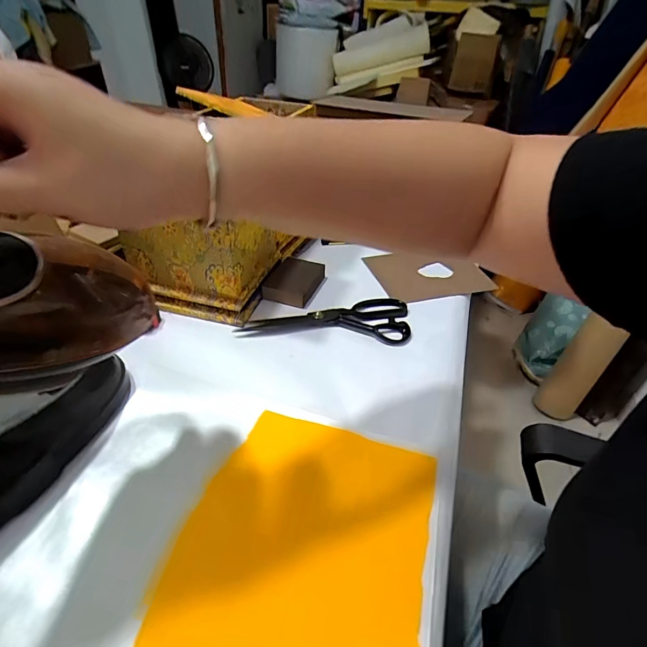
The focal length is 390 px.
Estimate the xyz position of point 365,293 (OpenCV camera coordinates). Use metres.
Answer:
(0.071, -0.051, 0.658)

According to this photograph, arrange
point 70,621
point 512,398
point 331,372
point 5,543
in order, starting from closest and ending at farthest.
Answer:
1. point 70,621
2. point 5,543
3. point 331,372
4. point 512,398

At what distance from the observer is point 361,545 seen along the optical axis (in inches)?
13.52

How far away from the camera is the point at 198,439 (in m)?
0.405

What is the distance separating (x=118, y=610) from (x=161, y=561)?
4.1 centimetres

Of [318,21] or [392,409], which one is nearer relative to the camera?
[392,409]

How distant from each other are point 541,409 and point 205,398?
131.8cm

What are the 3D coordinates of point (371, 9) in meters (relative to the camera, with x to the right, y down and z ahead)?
(0.270, -1.755, 2.200)

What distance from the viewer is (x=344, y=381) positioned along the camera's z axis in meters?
0.475

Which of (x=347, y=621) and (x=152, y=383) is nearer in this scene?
(x=347, y=621)

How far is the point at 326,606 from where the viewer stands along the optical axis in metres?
0.312

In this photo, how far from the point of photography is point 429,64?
1.949 m

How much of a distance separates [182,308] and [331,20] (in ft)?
7.547

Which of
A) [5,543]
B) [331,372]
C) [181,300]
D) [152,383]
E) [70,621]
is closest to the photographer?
[70,621]

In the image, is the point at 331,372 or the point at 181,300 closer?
the point at 331,372

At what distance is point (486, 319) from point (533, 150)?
1465 millimetres

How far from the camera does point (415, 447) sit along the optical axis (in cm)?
41.1

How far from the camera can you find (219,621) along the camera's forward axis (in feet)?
0.967

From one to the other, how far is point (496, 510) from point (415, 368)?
204 millimetres

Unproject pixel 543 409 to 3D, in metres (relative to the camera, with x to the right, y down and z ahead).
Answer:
(0.761, 0.299, 1.360)

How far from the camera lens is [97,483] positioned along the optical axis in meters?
0.366

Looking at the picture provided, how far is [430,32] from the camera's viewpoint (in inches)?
77.11

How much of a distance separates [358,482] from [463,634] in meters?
0.214
